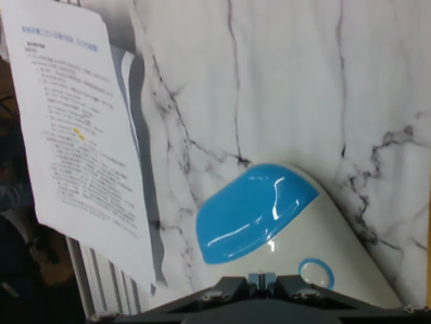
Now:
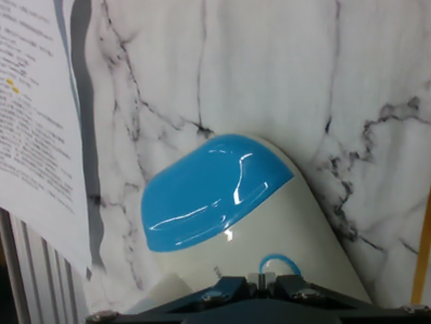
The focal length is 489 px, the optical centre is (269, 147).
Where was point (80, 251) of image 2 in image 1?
[145, 270]
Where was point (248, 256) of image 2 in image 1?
[288, 261]
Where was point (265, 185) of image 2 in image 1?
[296, 202]
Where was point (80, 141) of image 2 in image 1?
[141, 177]
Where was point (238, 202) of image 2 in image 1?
[276, 218]
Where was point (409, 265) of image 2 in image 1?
[422, 260]
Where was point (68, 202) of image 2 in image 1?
[132, 228]
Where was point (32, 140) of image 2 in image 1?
[97, 178]
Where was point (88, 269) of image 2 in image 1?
[152, 285]
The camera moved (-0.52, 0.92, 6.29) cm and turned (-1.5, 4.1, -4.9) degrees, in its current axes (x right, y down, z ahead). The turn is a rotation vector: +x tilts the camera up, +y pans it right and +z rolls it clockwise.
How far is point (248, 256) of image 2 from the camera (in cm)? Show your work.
Match in image 1: (288, 261)
Lens distortion: small
Corrected for the turn = (288, 261) rotated by (1.5, -4.1, 4.9) degrees = (244, 247)
Shift in y = 247 - 256 = -9 px, too small to triangulate
Depth ≈ 28.5 cm
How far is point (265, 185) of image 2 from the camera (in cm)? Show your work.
Match in image 1: (296, 202)
Lens distortion: small
Corrected for the turn = (296, 202) rotated by (1.5, -4.1, 4.9) degrees = (257, 190)
Shift in x = 257 - 265 = -8 px, too small to triangulate
Depth ≈ 26.9 cm
